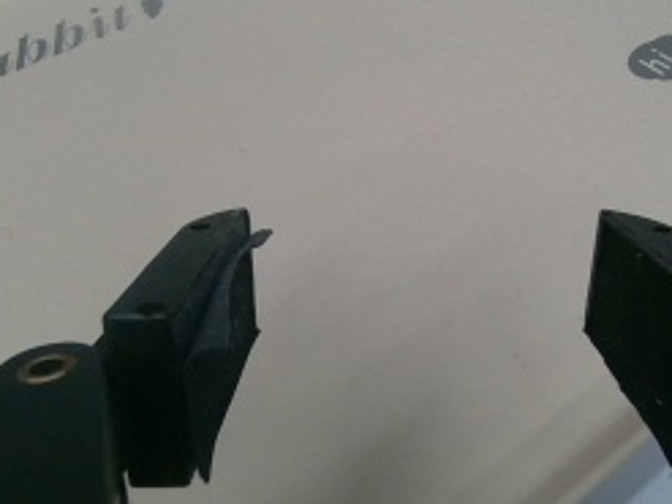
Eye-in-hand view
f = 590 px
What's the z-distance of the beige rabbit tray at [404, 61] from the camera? 9.7 inches
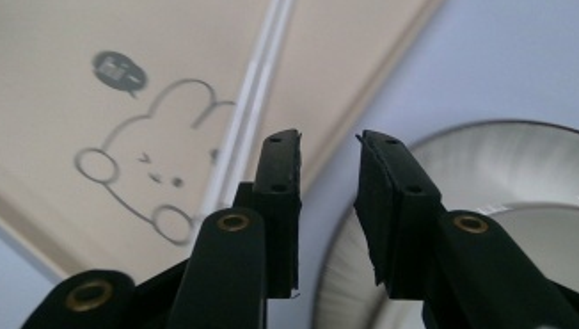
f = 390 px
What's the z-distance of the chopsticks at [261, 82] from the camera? 7.9 inches
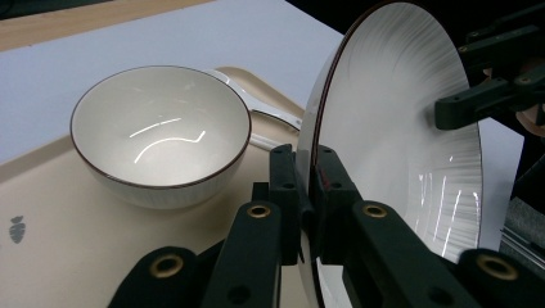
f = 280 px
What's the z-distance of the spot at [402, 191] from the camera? 8.5 inches
